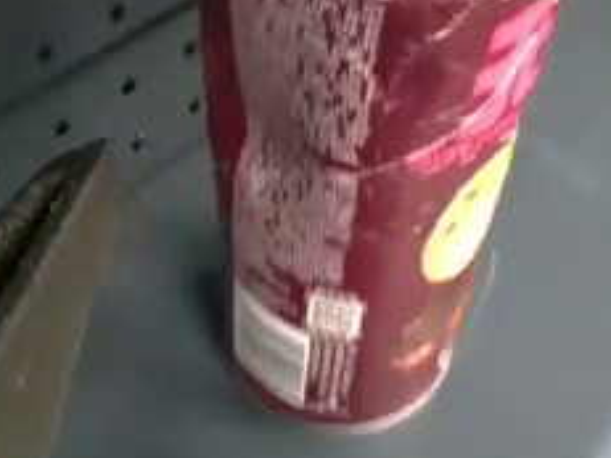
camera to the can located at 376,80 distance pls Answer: The can located at 376,80 sits about 13.3 centimetres away.
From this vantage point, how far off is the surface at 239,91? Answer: Around 15.2 centimetres.
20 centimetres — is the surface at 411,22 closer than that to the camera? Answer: Yes
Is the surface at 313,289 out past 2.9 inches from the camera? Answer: Yes
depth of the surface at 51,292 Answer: It's roughly 10.2 centimetres from the lens.
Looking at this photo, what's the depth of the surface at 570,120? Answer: Roughly 30.3 centimetres from the viewpoint.
